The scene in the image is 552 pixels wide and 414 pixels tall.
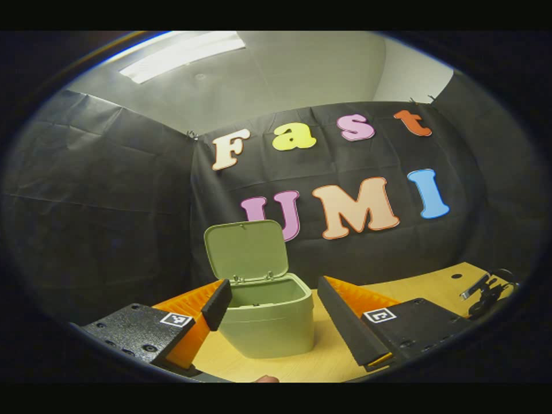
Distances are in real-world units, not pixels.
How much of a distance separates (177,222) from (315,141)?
92.5 centimetres

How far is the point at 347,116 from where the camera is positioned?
91.1 centimetres

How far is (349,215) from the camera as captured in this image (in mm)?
749

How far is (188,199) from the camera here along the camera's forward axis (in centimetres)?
105.4

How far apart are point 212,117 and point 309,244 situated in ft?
5.504

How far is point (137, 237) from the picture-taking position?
0.644m

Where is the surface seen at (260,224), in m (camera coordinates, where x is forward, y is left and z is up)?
(0.435, 0.038, -0.048)

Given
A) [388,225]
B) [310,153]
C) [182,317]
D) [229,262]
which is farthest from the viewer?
[310,153]

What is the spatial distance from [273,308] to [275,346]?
135 mm

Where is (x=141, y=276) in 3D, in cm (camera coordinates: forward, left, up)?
(59.5, 60.1, -35.2)

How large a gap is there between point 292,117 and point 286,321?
1180 mm

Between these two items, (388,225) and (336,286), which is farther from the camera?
(388,225)

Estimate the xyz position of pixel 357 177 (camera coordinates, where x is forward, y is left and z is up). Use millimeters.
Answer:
(784, -385, 158)

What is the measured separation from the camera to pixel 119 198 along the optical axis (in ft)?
1.940

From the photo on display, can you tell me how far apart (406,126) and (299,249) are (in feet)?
3.178

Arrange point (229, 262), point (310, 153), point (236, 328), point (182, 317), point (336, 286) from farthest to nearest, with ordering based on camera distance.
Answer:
1. point (310, 153)
2. point (229, 262)
3. point (236, 328)
4. point (336, 286)
5. point (182, 317)

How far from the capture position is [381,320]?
61mm

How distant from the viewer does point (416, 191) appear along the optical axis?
2.181 feet

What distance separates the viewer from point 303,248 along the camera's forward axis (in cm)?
80.1

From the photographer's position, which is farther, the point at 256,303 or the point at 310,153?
the point at 310,153

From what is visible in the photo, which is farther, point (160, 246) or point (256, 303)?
point (160, 246)

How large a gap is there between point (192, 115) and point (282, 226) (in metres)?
1.696

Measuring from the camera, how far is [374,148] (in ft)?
2.620
